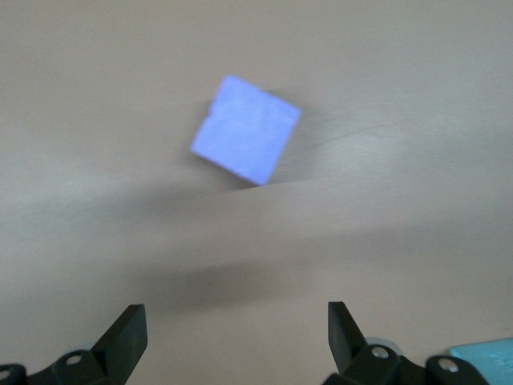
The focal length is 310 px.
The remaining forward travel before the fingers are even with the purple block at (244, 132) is 73 mm.
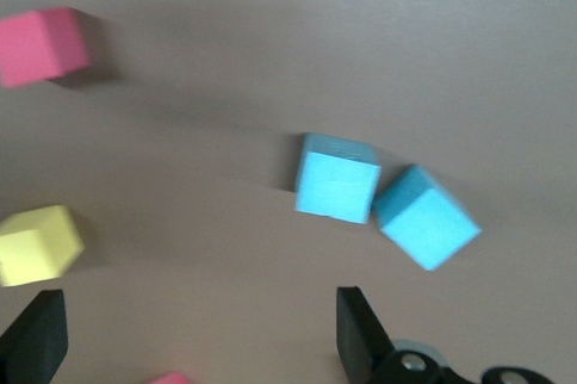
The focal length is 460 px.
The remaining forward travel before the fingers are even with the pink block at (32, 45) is 259 mm.
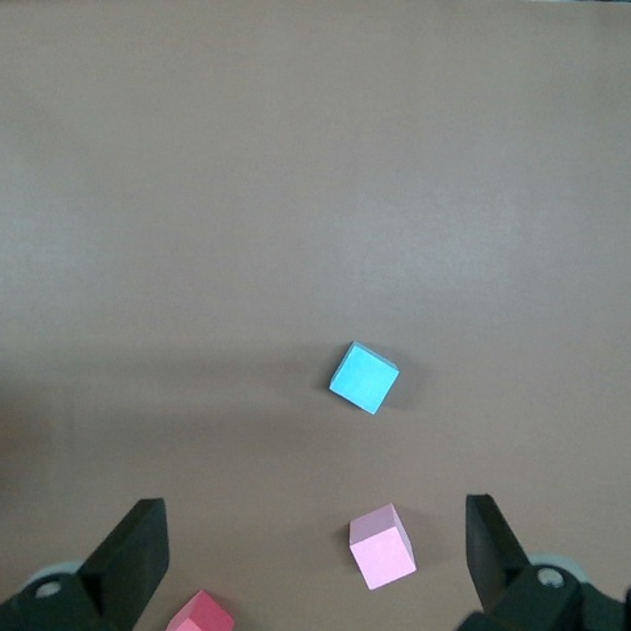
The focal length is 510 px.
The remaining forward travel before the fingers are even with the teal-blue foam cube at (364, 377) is 416 mm.
